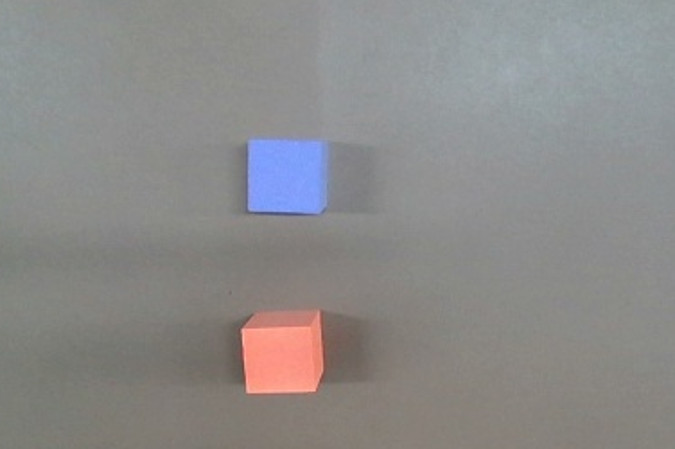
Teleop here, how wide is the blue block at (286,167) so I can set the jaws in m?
approximately 0.066 meters
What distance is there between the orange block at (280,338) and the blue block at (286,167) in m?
approximately 0.148 meters
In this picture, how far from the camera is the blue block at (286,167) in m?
approximately 0.577 meters
